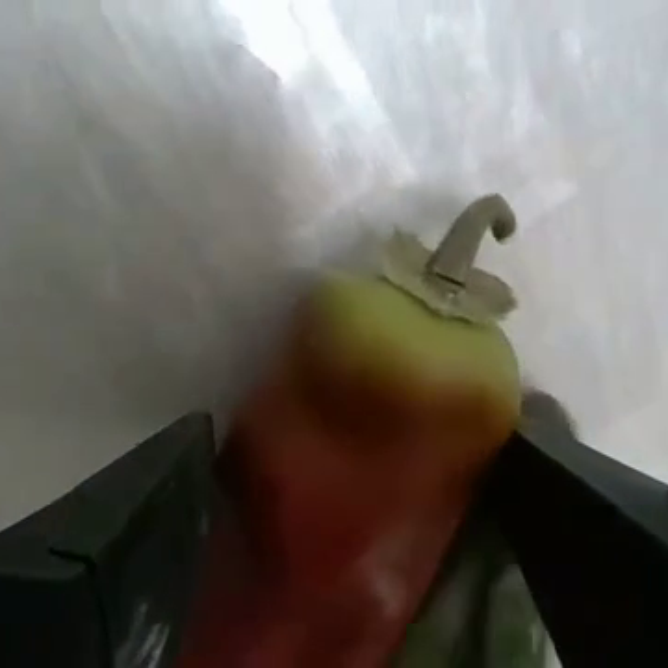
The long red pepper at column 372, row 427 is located 23mm from the end effector's fingertips.
